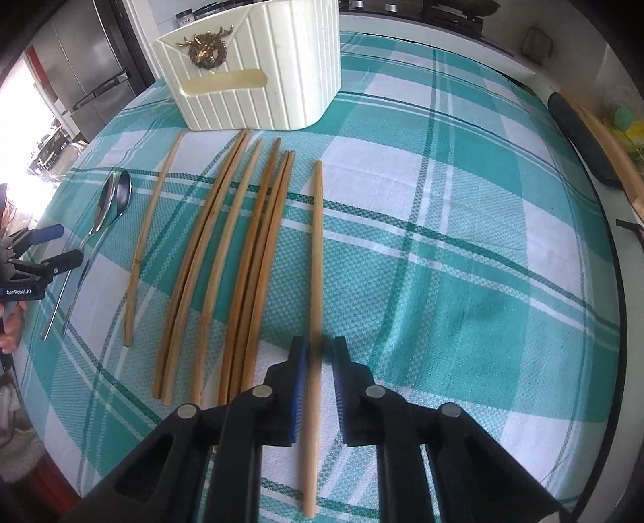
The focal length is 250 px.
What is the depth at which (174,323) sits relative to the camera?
13.5 cm

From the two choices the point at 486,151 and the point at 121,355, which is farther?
the point at 486,151

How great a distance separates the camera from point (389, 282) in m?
0.137

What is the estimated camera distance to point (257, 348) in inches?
5.00

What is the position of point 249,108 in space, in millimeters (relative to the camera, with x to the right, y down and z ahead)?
(-60, -151, 176)

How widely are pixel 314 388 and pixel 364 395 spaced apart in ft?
0.159

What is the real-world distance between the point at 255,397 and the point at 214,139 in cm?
23.5

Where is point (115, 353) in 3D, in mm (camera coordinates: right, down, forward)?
(-147, 55, 129)

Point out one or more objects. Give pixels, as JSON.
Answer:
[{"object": "dark bar", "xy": [580, 136]}, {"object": "cream utensil holder", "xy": [257, 68]}]

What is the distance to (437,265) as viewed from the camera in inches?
5.45

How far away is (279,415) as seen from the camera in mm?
71

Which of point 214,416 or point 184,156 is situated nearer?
point 214,416

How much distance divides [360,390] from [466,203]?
15.5 centimetres

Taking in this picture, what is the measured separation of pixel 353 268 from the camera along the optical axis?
142mm

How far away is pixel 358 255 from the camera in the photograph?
0.144 metres

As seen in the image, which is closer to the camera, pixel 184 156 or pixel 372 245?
pixel 372 245

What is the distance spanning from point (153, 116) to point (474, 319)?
0.458 meters

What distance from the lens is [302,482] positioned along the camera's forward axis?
9.8cm
